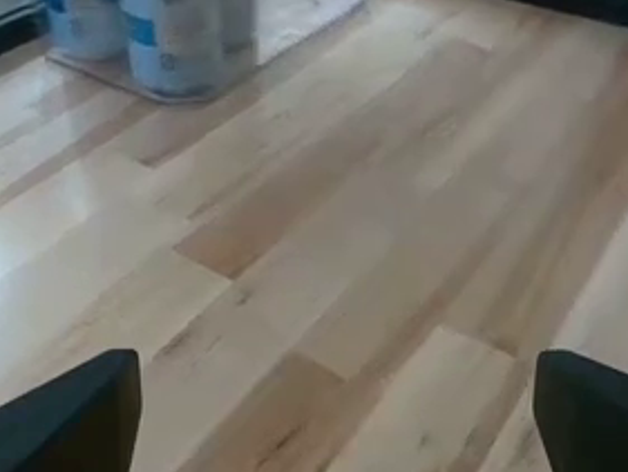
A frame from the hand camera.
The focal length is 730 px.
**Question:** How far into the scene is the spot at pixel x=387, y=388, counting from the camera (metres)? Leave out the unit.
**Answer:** 0.287

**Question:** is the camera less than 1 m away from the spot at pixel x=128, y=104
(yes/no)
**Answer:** yes

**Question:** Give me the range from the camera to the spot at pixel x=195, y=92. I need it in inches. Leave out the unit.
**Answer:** 17.9

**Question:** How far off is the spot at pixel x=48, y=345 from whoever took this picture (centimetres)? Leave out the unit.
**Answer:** 30.0

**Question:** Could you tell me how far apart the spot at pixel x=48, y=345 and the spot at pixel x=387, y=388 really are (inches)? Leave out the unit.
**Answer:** 5.6

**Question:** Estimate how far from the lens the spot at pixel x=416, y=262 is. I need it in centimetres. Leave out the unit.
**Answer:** 34.4

